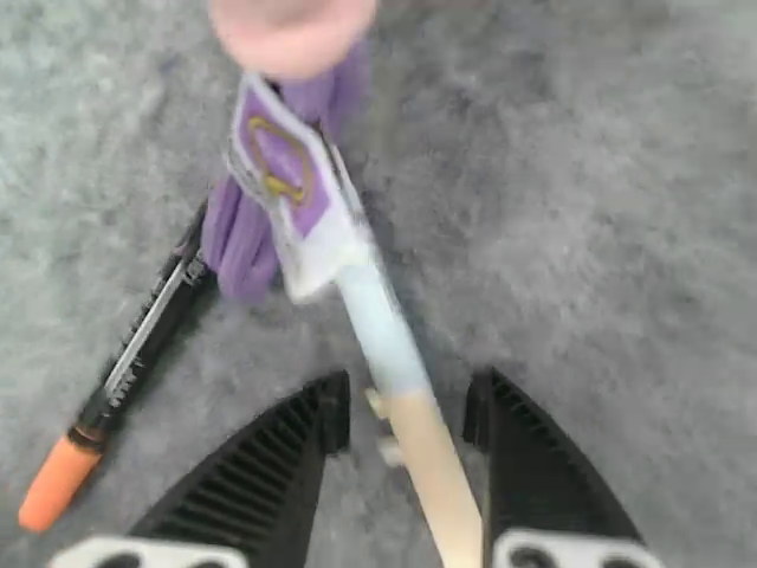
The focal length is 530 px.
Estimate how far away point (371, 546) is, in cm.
13.4
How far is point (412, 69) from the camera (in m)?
0.133
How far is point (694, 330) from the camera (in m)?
0.129
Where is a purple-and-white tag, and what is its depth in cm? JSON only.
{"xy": [284, 178], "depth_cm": 11.3}
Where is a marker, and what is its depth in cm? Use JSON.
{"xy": [129, 354], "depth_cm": 13.1}
